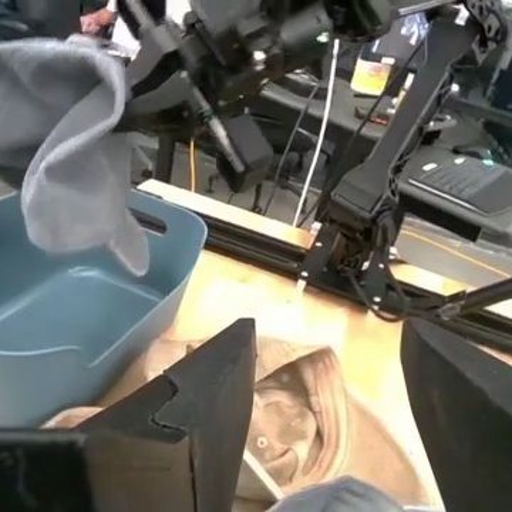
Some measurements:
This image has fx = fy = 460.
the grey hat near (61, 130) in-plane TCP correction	left by 14.6 centimeters, up by 3.4 centimeters
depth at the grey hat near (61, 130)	28.8 centimeters
